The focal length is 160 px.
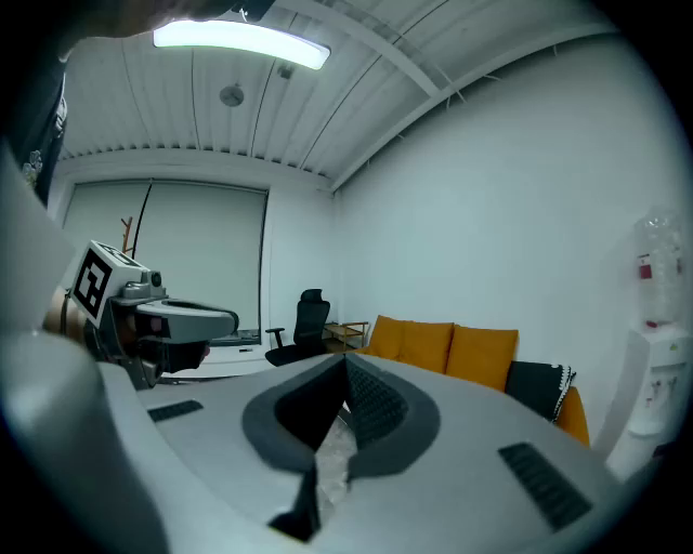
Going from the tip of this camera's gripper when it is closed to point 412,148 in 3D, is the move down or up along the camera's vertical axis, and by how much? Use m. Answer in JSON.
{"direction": "up", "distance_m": 1.322}

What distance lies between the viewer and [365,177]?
1.93 meters

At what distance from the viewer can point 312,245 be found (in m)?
2.22

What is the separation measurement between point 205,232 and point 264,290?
3.533 ft

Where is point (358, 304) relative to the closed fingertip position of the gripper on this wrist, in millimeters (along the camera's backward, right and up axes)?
(-1799, 189, -282)

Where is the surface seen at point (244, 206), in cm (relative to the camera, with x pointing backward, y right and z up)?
(-192.2, -134.4, 95.2)

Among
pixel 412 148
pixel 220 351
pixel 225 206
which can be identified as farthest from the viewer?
pixel 225 206

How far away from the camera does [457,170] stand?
96.8 cm

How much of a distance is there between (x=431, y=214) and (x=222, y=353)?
8.386 feet

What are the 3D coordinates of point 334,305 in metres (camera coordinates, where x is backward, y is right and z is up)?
(-2.273, -0.133, -0.415)

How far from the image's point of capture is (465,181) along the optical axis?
0.93m

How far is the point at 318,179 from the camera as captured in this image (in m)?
2.29

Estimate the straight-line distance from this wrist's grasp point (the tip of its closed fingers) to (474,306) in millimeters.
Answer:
1164

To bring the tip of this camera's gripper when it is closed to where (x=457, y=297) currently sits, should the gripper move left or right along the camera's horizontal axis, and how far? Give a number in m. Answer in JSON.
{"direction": "right", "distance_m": 0.794}

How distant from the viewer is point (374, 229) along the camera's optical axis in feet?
5.76

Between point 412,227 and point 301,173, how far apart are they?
71.34 inches

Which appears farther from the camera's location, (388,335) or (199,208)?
(199,208)

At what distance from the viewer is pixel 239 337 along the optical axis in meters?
1.88

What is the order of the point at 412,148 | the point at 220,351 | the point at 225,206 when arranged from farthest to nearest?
the point at 225,206 > the point at 220,351 > the point at 412,148

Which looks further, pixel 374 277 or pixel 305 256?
pixel 305 256

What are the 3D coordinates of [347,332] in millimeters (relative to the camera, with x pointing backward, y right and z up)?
(-1705, 38, -608)

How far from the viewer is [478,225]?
34.61 inches

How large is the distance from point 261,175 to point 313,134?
875 millimetres

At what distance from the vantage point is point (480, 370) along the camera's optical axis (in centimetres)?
66.0

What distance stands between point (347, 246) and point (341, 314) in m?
0.93

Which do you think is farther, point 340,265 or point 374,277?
point 340,265

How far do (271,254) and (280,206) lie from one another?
691 millimetres
